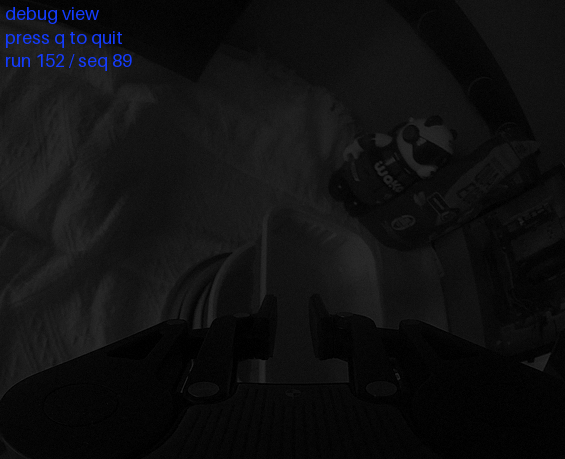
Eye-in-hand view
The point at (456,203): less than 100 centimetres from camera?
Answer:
yep
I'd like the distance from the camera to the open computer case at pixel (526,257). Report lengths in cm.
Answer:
47.4 centimetres
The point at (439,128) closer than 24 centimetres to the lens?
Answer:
nope
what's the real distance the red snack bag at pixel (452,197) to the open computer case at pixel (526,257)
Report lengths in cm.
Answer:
24.3 centimetres
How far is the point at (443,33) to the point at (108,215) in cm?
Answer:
51.3 centimetres
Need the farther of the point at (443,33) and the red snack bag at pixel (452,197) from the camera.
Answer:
the red snack bag at pixel (452,197)
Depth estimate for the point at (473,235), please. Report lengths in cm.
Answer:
64.2 centimetres
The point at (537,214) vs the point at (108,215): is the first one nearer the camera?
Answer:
nope
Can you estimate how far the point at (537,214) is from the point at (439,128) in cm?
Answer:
33.6 centimetres
